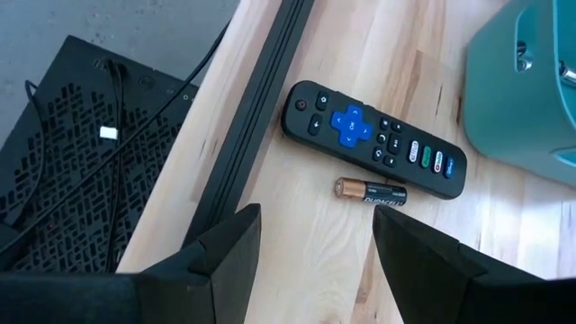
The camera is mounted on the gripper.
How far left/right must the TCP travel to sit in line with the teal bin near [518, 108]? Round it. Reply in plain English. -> Probably 13 centimeters right.
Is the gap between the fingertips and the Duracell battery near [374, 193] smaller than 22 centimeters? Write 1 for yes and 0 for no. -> 1
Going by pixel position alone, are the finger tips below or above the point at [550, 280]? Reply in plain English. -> In the photo, the finger tips are above the point at [550, 280].
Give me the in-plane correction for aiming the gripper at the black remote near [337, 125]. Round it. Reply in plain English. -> Just 2 centimeters right and 2 centimeters up.
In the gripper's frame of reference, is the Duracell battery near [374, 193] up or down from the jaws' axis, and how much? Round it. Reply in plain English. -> You'd move 3 centimeters down.
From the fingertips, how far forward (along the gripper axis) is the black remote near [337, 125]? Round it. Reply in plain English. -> Something like 8 centimeters.
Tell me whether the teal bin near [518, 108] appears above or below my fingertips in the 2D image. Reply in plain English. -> The teal bin near [518, 108] appears above the fingertips in the 2D image.
